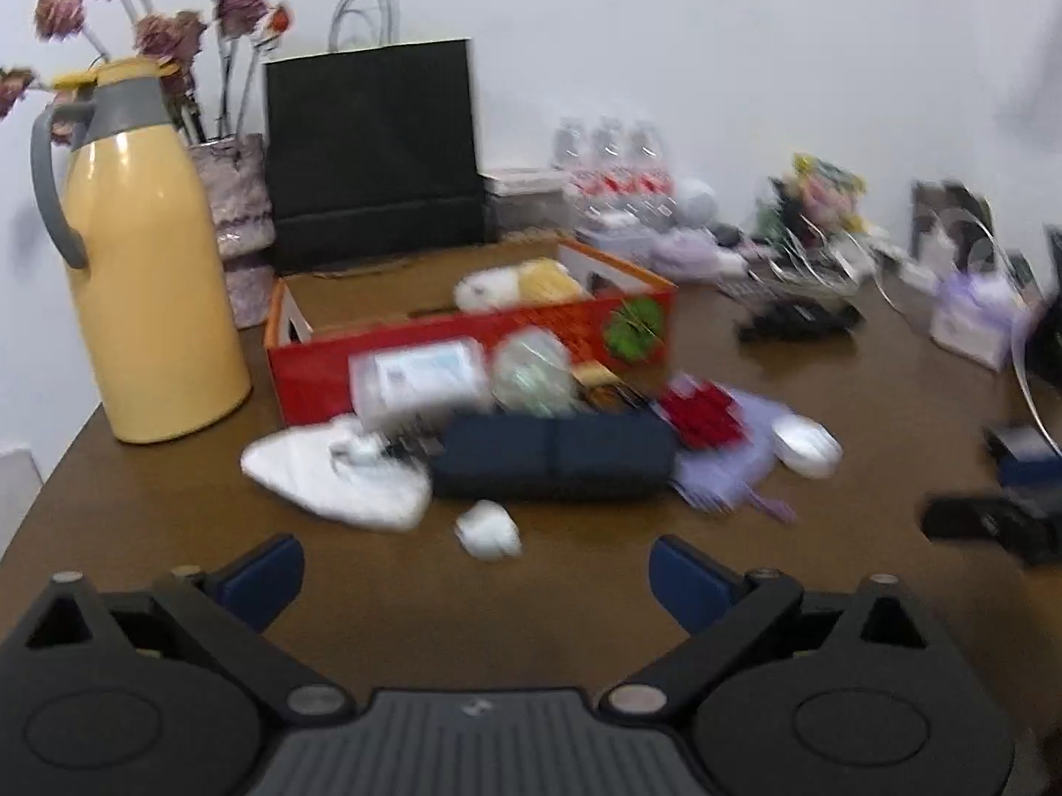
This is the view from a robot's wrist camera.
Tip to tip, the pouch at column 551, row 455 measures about 5.4in.
